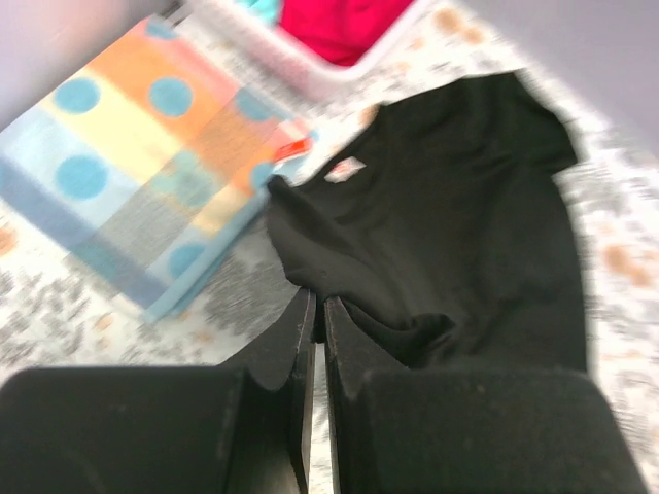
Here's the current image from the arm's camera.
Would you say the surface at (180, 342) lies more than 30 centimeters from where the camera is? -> yes
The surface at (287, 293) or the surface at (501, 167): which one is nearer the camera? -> the surface at (287, 293)
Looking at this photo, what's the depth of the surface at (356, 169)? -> 44.7 centimeters
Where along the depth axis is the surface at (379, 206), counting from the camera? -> 42.7 centimeters
